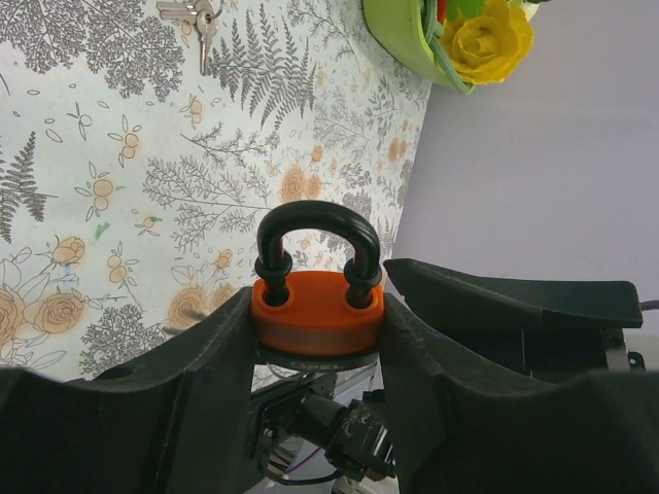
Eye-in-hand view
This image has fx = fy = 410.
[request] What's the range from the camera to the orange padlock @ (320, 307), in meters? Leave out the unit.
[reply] 0.123
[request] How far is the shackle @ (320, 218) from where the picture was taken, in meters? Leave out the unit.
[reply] 0.093
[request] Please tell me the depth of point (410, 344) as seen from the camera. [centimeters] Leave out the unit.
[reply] 9.4
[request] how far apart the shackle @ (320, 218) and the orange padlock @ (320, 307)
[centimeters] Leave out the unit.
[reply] 3.8
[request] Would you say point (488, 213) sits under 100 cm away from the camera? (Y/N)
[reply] Y
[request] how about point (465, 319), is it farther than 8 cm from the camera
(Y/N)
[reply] Y
